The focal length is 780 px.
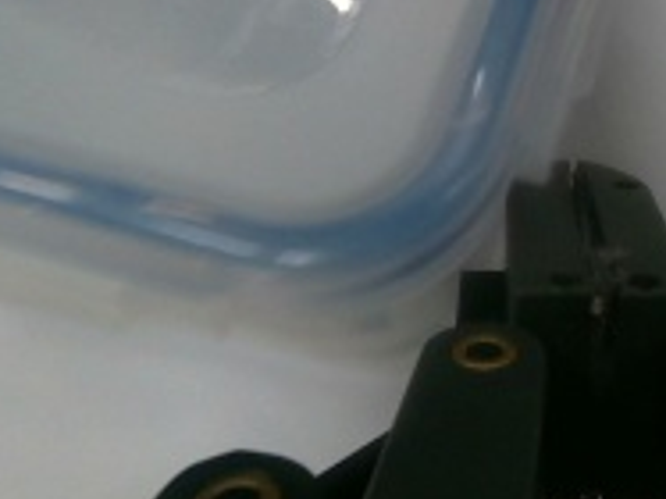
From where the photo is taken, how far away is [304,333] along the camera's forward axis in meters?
0.120

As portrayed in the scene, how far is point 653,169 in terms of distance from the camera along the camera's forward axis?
0.386 feet

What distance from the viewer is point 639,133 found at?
0.121m

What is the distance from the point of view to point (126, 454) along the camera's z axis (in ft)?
0.387

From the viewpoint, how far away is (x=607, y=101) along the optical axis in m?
0.125

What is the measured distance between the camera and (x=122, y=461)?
11.8 centimetres

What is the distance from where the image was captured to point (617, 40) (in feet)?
0.424

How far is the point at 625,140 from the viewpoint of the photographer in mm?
121
